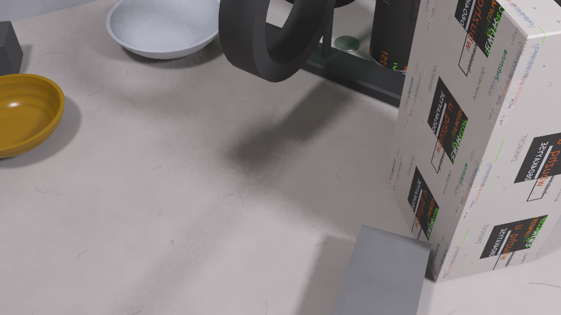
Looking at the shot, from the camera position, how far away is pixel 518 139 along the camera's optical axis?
26.8 cm

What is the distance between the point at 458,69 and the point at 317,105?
19.1 centimetres

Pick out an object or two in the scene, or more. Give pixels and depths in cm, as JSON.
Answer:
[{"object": "coin", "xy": [347, 44], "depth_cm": 51.4}, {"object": "bowl", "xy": [164, 26], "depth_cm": 52.8}]

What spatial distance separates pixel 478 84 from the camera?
264 millimetres

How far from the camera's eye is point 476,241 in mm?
328

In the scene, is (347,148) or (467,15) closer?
(467,15)

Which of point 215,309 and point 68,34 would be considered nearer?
point 215,309

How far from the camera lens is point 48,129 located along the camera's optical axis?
408 mm

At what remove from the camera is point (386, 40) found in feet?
1.54

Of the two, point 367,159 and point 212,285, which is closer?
point 212,285

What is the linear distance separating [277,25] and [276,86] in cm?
8.7

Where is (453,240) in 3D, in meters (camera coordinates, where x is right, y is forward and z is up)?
(0.095, 0.321, -0.046)

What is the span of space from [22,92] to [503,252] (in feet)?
1.19

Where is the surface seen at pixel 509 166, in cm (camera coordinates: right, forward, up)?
(11.0, 28.2, -0.4)

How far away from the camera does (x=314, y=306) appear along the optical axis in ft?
1.12

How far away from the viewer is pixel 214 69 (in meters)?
0.49

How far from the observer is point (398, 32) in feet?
1.51

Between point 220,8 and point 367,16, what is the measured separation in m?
0.25
